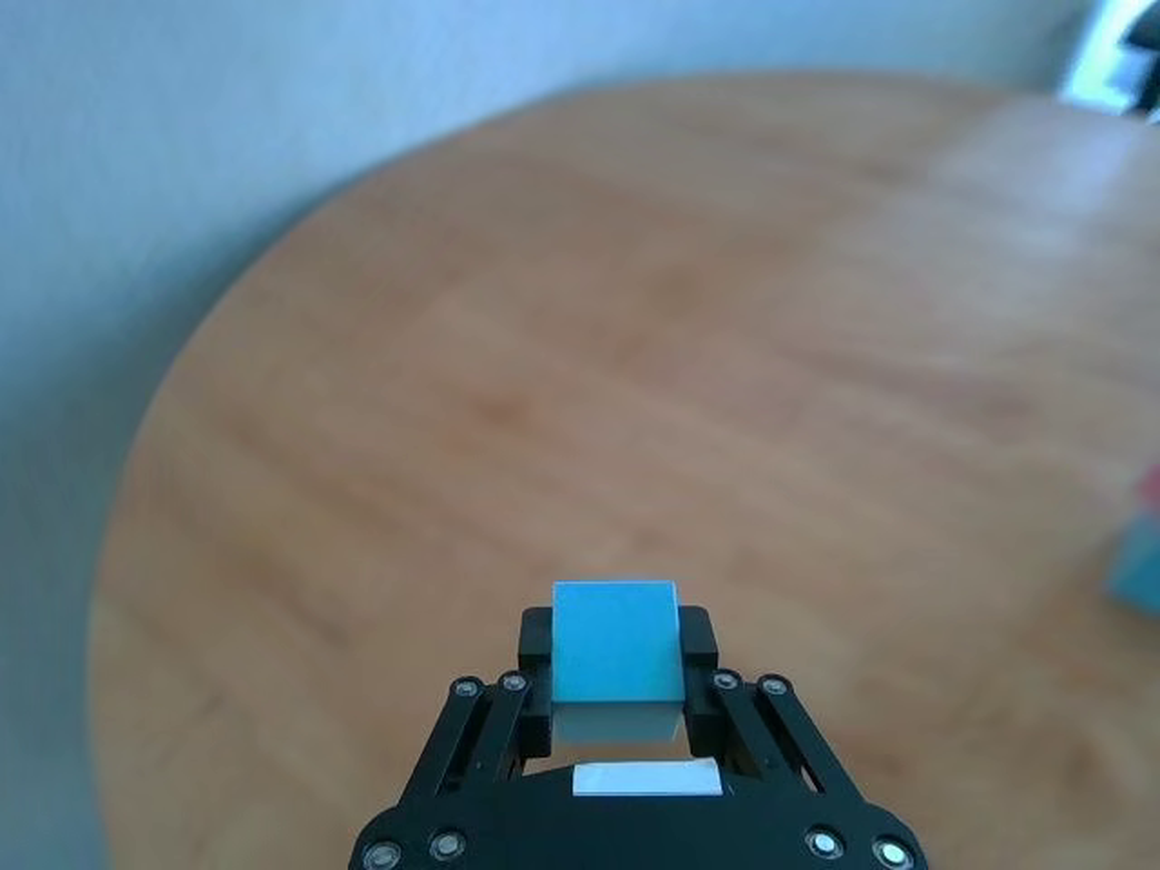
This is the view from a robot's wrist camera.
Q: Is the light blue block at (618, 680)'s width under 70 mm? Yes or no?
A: Yes
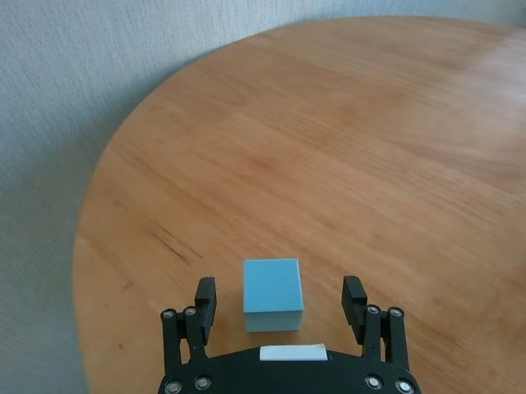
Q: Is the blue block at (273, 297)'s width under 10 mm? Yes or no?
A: No
